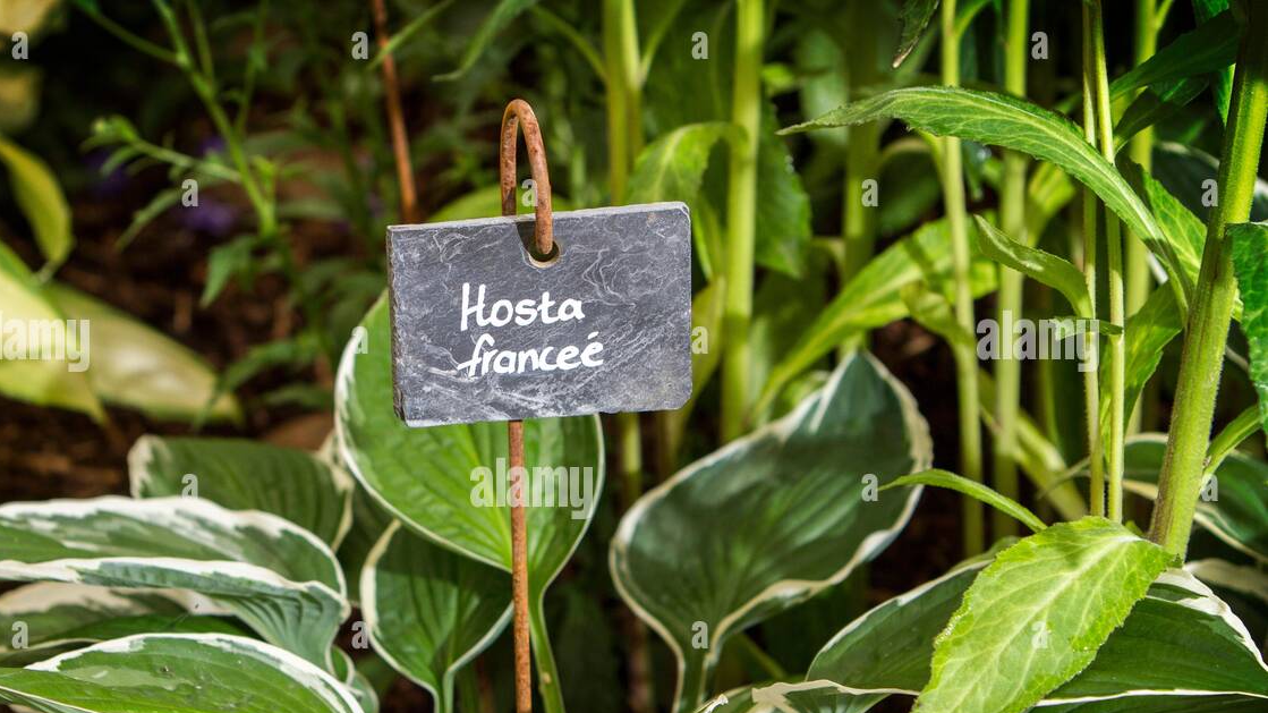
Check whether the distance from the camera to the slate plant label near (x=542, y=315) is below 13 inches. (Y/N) N
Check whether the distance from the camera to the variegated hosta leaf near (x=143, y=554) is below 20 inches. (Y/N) N
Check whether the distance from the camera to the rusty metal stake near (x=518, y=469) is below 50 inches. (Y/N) Y
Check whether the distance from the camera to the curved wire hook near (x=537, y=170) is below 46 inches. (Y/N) Y
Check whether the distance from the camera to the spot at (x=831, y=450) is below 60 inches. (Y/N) Y
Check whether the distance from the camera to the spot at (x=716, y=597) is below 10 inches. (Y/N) N
